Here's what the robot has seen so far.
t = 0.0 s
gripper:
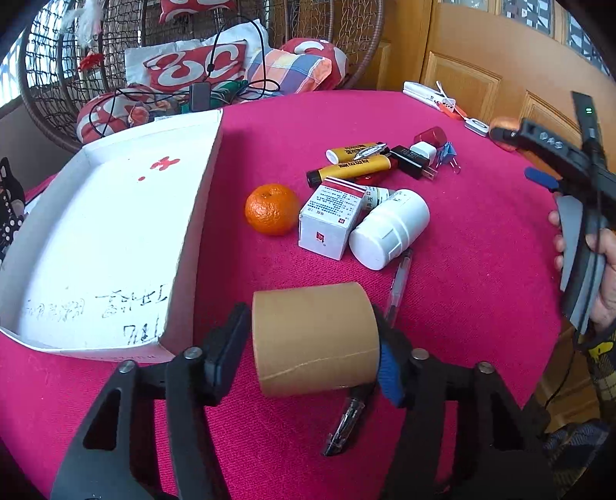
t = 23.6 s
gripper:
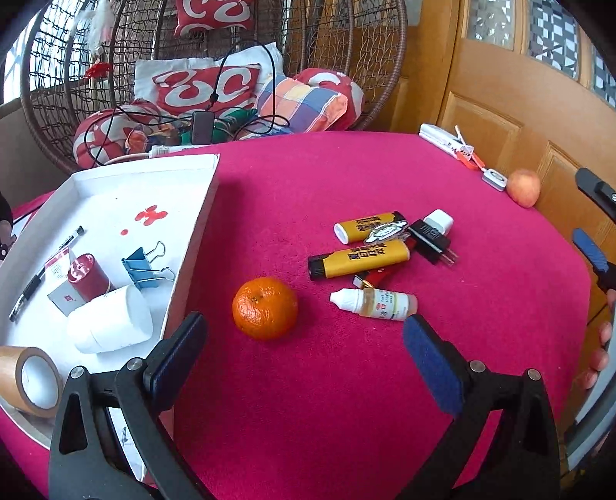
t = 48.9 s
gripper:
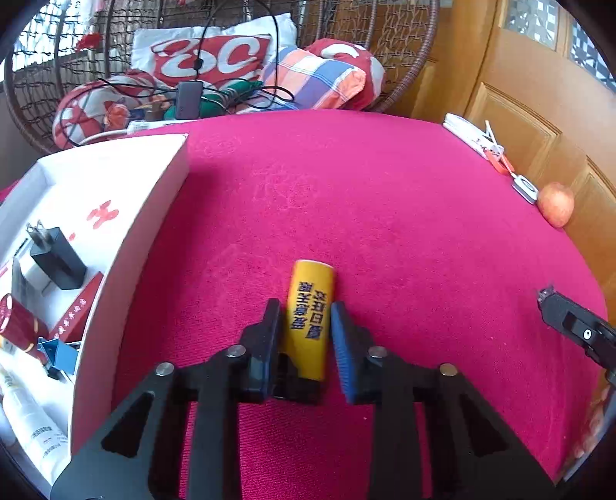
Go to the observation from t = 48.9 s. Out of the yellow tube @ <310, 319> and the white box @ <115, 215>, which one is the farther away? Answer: the white box
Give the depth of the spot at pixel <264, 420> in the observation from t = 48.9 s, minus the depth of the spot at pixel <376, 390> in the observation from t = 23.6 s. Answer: -3.4 centimeters
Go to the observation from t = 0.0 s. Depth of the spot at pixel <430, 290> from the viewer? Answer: 14.9 centimeters
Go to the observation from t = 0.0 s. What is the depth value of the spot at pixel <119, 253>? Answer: 15.3 centimeters
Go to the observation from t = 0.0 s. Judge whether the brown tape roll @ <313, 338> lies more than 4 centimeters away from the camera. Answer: yes
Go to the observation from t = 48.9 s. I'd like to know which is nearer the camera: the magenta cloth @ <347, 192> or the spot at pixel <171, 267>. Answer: the spot at pixel <171, 267>
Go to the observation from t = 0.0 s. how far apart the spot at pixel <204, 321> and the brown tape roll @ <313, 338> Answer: 7.8 centimeters
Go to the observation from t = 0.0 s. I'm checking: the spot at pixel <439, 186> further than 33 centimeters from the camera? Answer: no
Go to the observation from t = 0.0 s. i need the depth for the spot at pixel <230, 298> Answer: 14.1 centimeters
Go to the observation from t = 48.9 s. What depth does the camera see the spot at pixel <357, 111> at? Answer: 36.5 centimeters
